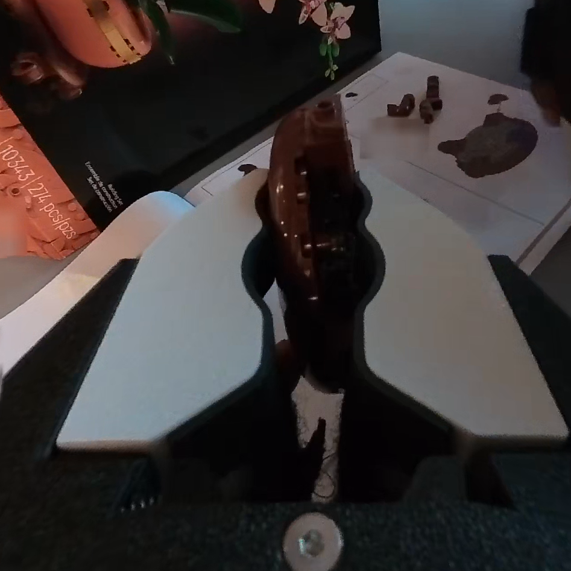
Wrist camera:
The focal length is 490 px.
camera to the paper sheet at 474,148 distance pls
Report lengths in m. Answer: 0.260 metres
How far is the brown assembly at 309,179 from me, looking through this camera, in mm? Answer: 107 millimetres
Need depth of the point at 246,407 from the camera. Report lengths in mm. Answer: 74 millimetres
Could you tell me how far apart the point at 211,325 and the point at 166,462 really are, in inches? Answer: 0.9 inches
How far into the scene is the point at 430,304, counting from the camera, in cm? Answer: 8.3 centimetres
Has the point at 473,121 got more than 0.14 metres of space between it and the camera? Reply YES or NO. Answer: YES
